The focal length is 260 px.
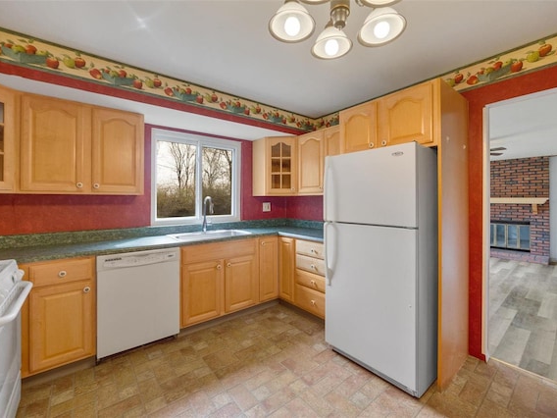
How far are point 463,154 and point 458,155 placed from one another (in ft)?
0.38

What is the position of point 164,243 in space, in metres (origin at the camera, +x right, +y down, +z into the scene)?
(-0.99, 0.30, 2.29)

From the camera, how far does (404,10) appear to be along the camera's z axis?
145cm

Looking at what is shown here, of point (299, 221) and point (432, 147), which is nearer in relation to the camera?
point (432, 147)

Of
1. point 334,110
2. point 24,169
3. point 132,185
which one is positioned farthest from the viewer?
point 334,110

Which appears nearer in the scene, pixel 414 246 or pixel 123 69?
pixel 414 246

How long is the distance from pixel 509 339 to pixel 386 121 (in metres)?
2.27

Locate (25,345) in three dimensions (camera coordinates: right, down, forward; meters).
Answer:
(-1.67, 0.90, 1.77)

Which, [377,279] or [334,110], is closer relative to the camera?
[377,279]

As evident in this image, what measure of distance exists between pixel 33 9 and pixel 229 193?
2286mm

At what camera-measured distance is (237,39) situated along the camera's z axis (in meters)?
1.75

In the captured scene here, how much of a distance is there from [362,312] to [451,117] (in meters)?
1.55

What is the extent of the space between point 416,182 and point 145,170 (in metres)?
2.56

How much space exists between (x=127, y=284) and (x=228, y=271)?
0.89 metres

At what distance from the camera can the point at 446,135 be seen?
1763 mm

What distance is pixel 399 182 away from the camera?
5.49 feet

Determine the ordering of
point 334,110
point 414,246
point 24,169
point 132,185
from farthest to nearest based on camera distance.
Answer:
point 334,110 → point 132,185 → point 24,169 → point 414,246

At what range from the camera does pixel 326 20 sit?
1.56 metres

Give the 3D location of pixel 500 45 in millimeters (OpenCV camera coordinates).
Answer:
(1548, -1136, 1766)

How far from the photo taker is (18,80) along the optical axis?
1.80 meters

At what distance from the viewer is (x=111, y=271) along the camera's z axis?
6.70ft

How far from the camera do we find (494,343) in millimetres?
2243

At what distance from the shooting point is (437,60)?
1955 millimetres
